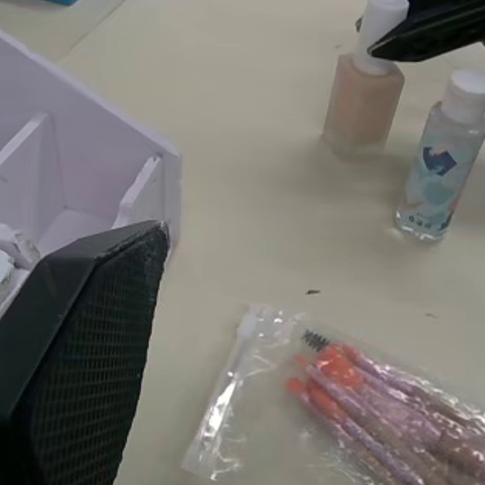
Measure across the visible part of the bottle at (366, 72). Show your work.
Real size ≈ 4.2 cm
Endpoints: (336, 66), (403, 80)
Size in pixels = √((403 − 336)² + (80 − 66)²) = 68 px
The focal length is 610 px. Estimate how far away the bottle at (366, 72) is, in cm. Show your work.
Distance from the camera = focal length × real size / size in pixels = 610 × 4.2 / 68 = 37.7 cm
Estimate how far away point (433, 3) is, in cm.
35.1
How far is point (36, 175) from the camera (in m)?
0.268
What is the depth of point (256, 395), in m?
0.268
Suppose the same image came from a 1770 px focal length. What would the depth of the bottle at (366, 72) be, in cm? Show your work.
Distance from the camera = focal length × real size / size in pixels = 1770 × 4.2 / 68 = 109.3 cm
